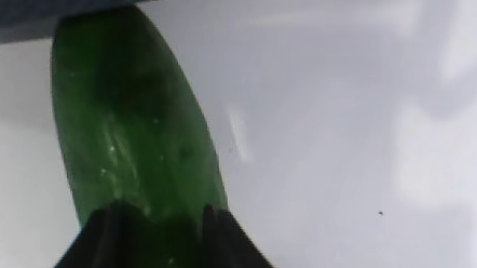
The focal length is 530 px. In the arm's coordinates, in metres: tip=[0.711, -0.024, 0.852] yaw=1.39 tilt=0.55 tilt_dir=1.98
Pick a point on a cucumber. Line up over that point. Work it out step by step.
Cucumber: pixel (130, 129)
Where the gripper would land: (158, 240)
Offset right in the image ≈ -0.008 m
Offset up in the image ≈ 0.027 m
Image right, in the arm's axes = (cos(yaw), sin(yaw)) = (cos(1.39), sin(1.39)) = (0.180, 0.984)
Image up, in the arm's axes = (-sin(yaw), cos(yaw)) = (-0.984, 0.180)
Move = offset right × image right + offset up × image up = -0.008 × (0.180, 0.984) + 0.027 × (-0.984, 0.180) = (-0.028, -0.003) m
New position = tip + move = (0.711, -0.024) + (-0.028, -0.003) = (0.683, -0.027) m
Length of the move = √((-0.028)² + (-0.003)²) = 0.028 m
Lined up already (within 0.02 m)? 0.028 ≥ 0.02, so no
